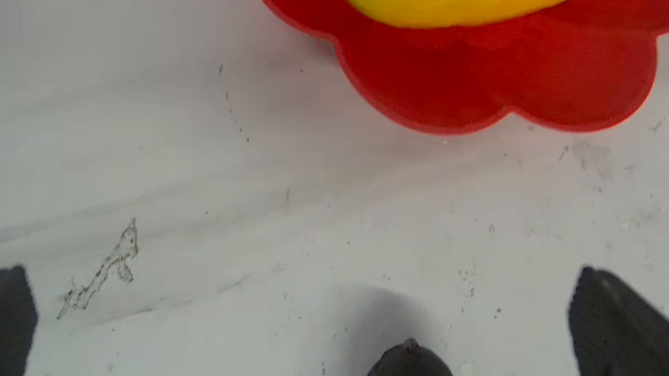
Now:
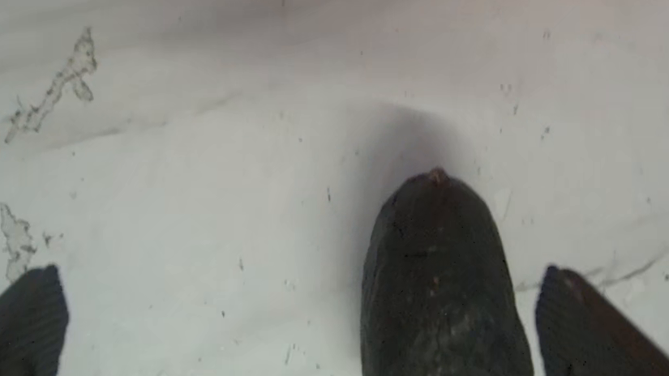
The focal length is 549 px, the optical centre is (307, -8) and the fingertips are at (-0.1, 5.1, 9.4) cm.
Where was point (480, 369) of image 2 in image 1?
out of view
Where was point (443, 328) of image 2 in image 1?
out of view
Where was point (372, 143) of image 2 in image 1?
[358, 321]
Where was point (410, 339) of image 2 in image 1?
out of view
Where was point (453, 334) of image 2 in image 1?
out of view
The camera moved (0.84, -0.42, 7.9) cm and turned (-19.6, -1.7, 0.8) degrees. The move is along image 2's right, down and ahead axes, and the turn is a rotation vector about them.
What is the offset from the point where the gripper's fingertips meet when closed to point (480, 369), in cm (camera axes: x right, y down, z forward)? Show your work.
Match in image 1: out of view, so can't triangulate
Depth by eye ≈ 15.2 cm
Right of the camera ≈ 4.8 cm
Down from the camera ≈ 9.8 cm
Offset = (right, down, depth) − fingertips = (4.8, 9.8, 15.2) − (-0.1, 5.1, 9.4) = (4.9, 4.7, 5.8) cm
Between the fingers? no
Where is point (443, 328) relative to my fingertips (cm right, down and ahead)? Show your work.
Match in image 1: out of view, so can't triangulate
Depth by eye ≈ 15.5 cm
Right of the camera ≈ 3.9 cm
Down from the camera ≈ 8.9 cm
Offset = (right, down, depth) − fingertips = (3.9, 8.9, 15.5) − (-0.1, 5.1, 9.4) = (4.0, 3.8, 6.1) cm
Between the fingers? no
